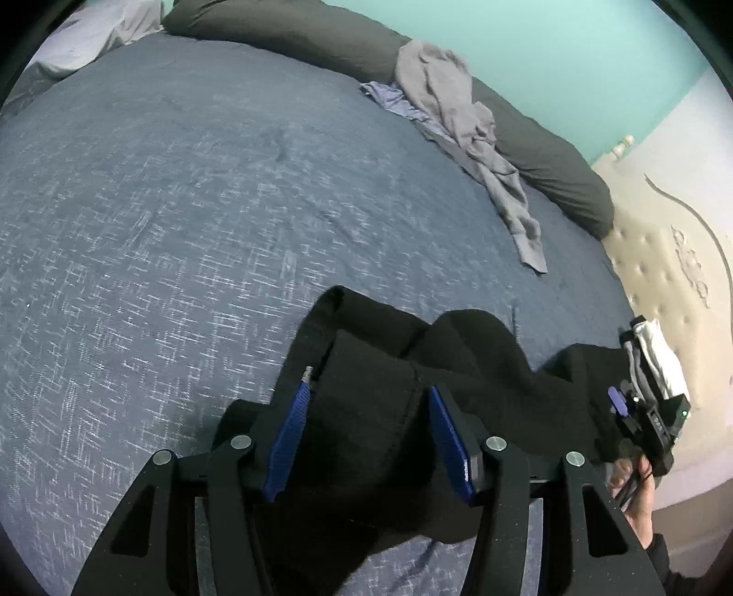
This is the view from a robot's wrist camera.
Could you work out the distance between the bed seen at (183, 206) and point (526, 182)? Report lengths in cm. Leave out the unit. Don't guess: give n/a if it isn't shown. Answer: 97.8
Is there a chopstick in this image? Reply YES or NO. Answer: NO
